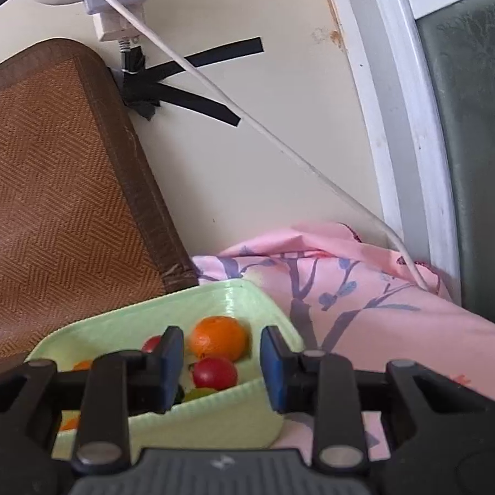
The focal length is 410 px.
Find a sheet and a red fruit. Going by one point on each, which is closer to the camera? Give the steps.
Sheet: at (477, 354), depth ~ 20.4 cm
Red fruit: at (214, 373), depth ~ 24.0 cm
Comparison: 20.4 < 24.0
Closer to the camera: sheet
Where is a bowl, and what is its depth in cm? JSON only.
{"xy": [229, 422], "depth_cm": 17.4}
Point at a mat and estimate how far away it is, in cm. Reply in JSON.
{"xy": [10, 227], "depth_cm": 41.1}
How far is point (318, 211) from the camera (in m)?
0.474
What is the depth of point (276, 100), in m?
0.445
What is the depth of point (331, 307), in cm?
34.0
